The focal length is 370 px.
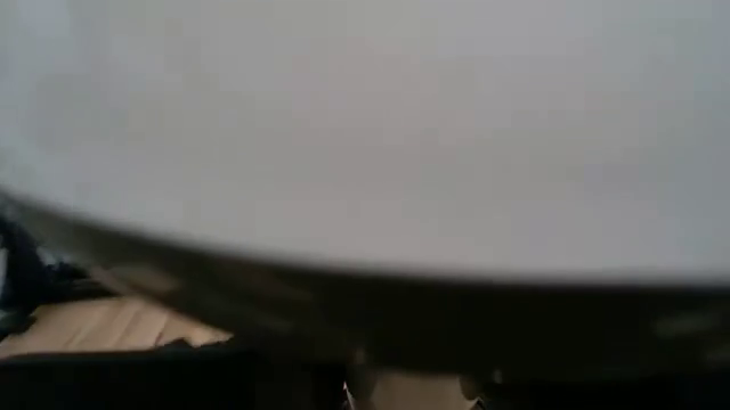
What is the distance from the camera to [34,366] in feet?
0.113

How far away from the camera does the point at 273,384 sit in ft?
0.137

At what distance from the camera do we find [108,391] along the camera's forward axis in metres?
0.035
